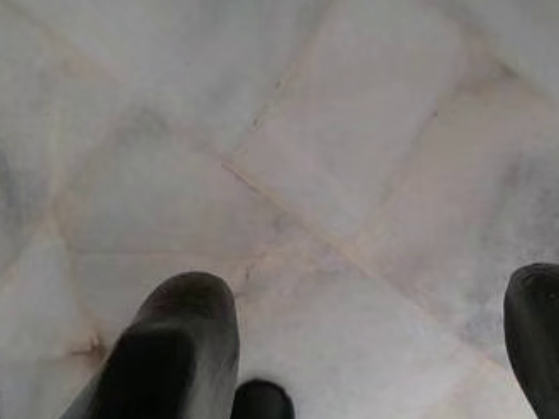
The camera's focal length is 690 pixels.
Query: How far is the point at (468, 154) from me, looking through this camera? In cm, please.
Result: 66.9 centimeters.
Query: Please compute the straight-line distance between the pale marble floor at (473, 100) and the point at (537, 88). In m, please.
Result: 0.066 meters.
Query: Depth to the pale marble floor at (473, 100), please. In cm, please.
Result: 67.8 centimeters.
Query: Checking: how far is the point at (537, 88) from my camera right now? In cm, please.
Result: 67.9 centimeters.
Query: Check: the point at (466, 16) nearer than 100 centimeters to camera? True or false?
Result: True.
